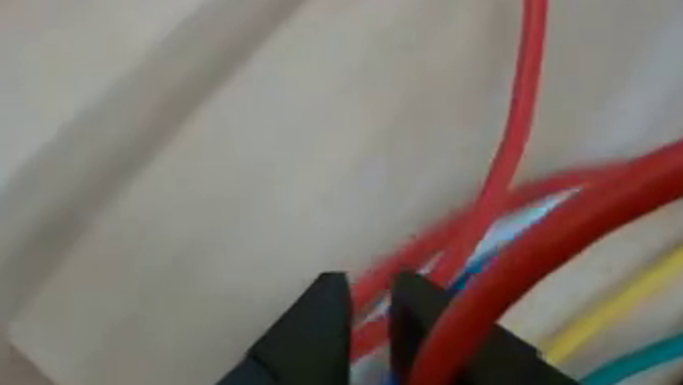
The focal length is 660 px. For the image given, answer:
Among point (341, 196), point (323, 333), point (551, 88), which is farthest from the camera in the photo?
point (551, 88)

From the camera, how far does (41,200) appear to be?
0.115m

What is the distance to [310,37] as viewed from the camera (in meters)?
0.136

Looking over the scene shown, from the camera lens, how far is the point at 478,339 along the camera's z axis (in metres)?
0.075

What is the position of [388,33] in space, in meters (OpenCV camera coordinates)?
(0.010, -0.034, 0.142)

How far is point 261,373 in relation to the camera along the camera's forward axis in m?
0.069

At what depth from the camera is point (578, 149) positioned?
6.04 inches

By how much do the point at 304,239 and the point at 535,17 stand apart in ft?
0.243

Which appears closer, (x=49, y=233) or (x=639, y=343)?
(x=49, y=233)

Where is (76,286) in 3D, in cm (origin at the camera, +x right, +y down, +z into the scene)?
(-4.7, 1.7, 11.5)

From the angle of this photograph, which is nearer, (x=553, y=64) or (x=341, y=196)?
(x=341, y=196)

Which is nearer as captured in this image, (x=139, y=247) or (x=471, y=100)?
(x=139, y=247)

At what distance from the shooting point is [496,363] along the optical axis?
7.2cm

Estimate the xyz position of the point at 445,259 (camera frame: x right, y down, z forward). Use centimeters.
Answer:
(2.0, 1.3, 13.1)

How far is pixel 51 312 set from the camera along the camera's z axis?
0.369 ft

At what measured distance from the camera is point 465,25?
0.488 feet

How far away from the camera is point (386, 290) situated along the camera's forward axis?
13.0cm

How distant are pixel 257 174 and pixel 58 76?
42 millimetres

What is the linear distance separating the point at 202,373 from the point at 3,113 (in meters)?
0.060

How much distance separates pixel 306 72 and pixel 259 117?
0.046 feet

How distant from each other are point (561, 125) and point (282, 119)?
6.5 centimetres

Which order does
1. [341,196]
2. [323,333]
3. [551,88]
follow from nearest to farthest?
[323,333] < [341,196] < [551,88]
